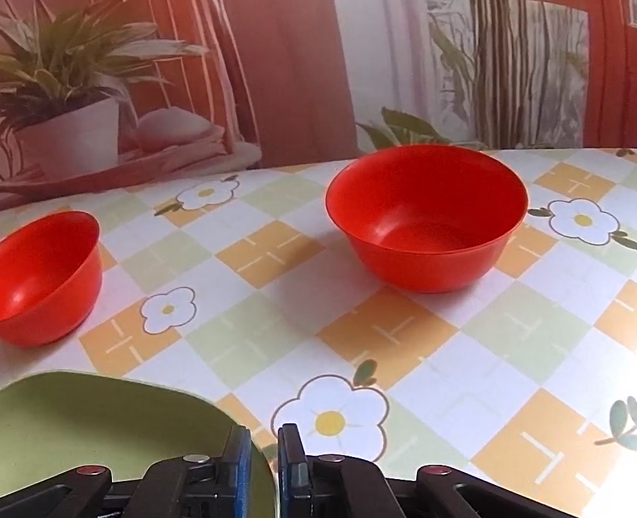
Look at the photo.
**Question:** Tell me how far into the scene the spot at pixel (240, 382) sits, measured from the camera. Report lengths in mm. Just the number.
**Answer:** 253

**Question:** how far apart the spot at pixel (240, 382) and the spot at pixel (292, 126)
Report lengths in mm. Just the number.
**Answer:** 369

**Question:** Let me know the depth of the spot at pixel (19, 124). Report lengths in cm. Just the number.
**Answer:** 49.8

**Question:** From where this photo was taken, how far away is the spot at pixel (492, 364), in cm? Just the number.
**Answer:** 23.8

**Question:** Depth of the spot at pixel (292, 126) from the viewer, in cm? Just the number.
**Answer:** 54.9

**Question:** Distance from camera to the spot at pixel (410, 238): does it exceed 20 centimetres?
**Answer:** Yes

